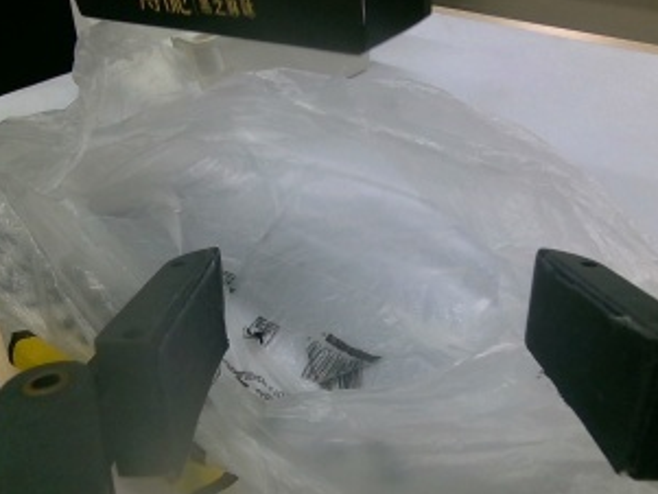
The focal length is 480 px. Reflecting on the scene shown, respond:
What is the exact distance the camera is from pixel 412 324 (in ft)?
0.715

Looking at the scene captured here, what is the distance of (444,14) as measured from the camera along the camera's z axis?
1.736 feet

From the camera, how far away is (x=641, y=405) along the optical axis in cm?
6.7

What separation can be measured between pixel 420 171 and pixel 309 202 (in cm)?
7.3

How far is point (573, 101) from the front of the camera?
358mm

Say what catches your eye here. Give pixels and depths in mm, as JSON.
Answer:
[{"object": "bag", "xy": [331, 283], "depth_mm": 243}]

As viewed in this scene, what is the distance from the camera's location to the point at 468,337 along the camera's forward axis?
20.8cm

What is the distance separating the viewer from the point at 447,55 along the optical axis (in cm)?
44.9

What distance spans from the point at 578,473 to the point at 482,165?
19.5 cm

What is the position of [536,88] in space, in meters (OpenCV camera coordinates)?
(0.167, -0.128, 0.380)

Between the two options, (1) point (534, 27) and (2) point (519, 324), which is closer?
(2) point (519, 324)

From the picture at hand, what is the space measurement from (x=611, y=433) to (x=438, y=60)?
42.6cm

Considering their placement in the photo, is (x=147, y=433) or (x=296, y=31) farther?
(x=296, y=31)

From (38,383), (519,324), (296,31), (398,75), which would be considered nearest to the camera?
(38,383)

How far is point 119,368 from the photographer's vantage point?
66mm

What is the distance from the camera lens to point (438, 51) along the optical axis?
460mm

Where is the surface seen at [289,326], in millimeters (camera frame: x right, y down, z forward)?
(-19, 38, 228)
